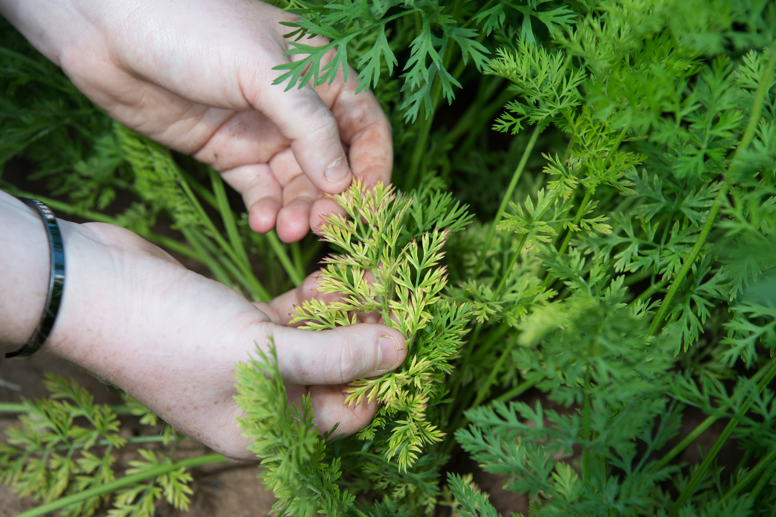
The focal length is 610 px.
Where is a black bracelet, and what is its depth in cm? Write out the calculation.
Pixel: (52, 281)
Edges: (36, 351), (50, 210)
Span in pixels = sqrt((50 - 36)^2 + (351 - 210)^2) = 142 px
Physical span ≈ 5.9 cm
Depth = focal length * physical span / span in pixels = 610 * 5.9 / 142 = 25.3 cm
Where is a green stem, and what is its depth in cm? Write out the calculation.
Pixel: (507, 199)
Edges: (472, 276), (538, 126)
Span in pixels = sqrt((538 - 472)^2 + (276 - 126)^2) = 164 px
Physical span ≈ 7.7 cm
Depth = focal length * physical span / span in pixels = 610 * 7.7 / 164 = 28.6 cm
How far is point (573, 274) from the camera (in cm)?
27.2
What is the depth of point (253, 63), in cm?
30.5
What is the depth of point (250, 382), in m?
0.225
